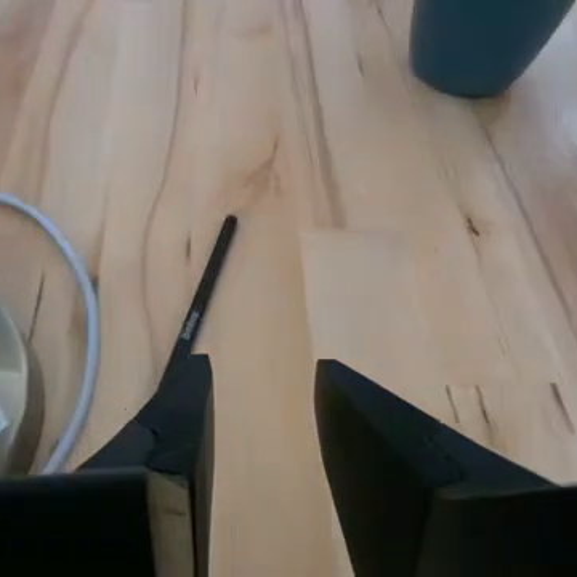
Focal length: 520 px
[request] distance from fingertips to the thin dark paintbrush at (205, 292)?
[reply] 0.09 m
